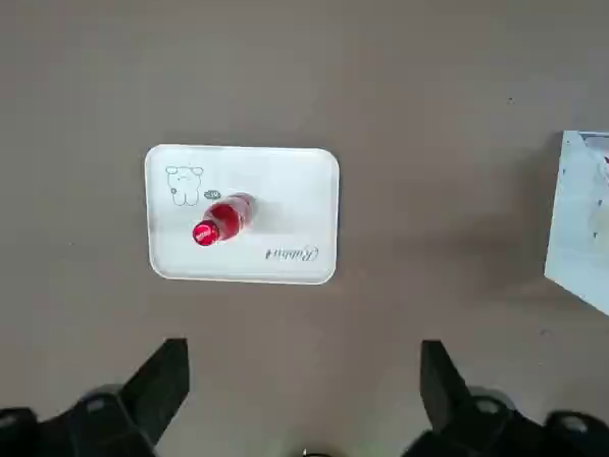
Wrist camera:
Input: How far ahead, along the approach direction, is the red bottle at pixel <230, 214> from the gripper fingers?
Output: 14.2 inches
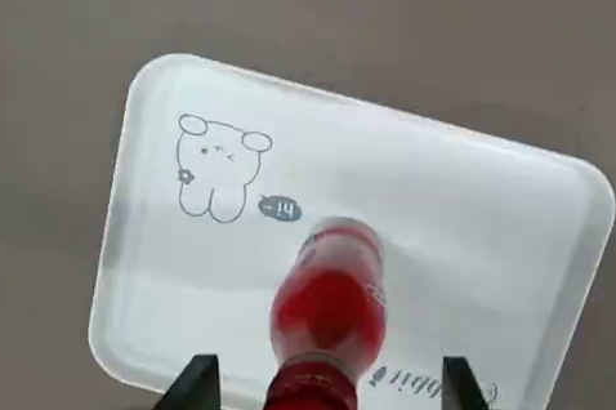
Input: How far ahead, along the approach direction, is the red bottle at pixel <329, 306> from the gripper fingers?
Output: 1.5 inches
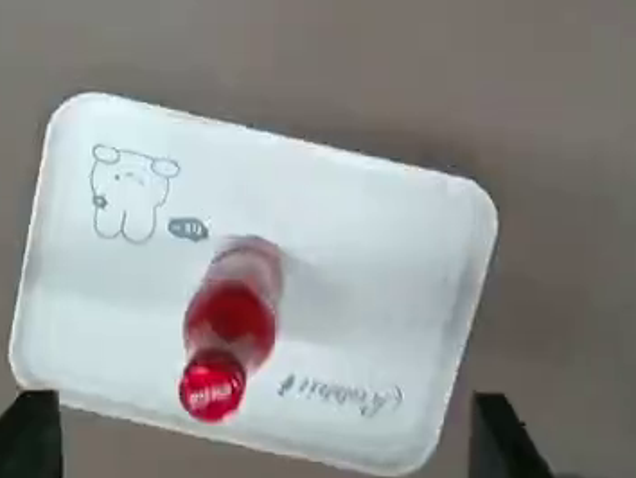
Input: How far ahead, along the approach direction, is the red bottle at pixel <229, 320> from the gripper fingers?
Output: 7.2 inches
